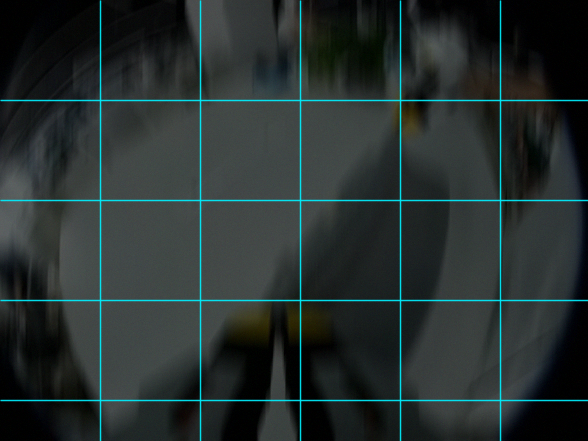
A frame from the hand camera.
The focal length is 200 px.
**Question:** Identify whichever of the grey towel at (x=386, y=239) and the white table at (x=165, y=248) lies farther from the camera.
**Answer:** The white table.

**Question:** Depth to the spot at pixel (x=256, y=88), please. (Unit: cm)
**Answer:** 65.6 centimeters.

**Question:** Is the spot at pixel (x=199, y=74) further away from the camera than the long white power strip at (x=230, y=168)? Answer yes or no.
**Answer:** Yes.

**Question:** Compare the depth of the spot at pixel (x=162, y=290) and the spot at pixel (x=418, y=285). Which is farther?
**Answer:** The spot at pixel (x=162, y=290).

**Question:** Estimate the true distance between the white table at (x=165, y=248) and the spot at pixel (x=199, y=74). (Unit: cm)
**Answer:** 411.6 centimeters.

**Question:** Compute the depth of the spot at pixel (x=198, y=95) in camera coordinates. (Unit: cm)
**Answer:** 302.3 centimeters.

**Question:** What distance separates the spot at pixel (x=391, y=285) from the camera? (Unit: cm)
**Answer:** 19.6 centimeters.

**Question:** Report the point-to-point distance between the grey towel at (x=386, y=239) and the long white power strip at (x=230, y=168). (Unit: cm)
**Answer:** 30.4 centimeters.

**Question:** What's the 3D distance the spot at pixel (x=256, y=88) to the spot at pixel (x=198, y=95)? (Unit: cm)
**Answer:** 353.3 centimeters.

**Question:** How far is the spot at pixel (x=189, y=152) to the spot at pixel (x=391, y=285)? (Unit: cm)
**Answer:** 50.2 centimeters.

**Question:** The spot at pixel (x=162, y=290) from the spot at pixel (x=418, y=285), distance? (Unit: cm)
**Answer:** 35.2 centimeters.

